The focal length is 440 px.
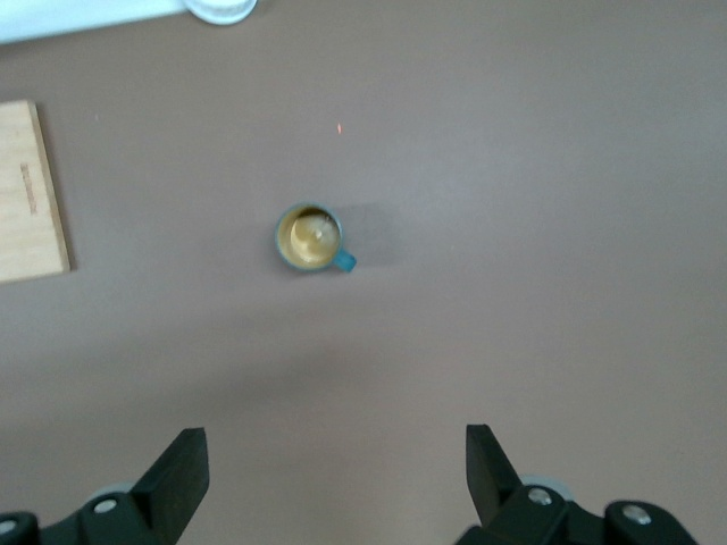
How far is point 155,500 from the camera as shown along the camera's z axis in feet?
0.375

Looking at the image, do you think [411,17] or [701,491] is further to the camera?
[701,491]

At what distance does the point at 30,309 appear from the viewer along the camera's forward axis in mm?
626

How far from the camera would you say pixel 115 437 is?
641mm

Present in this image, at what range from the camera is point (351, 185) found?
0.614 m

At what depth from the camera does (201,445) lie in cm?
14.7

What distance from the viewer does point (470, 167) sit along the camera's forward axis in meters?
0.612

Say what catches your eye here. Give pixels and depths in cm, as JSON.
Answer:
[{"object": "cup", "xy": [309, 237], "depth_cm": 61.3}]

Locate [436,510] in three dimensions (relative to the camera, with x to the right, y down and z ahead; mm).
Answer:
(104, 351, 648)

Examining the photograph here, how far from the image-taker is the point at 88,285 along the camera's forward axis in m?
0.624

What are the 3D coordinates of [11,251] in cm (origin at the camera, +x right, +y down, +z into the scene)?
(-49.0, -3.2, 60.2)

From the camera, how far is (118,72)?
60.4 centimetres

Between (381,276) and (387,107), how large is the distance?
0.235 metres

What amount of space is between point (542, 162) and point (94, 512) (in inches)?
24.90

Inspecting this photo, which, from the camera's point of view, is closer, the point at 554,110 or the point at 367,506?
the point at 554,110

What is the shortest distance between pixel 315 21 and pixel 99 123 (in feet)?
1.090

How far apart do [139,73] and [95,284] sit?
0.994 feet

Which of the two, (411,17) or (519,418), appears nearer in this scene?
(411,17)
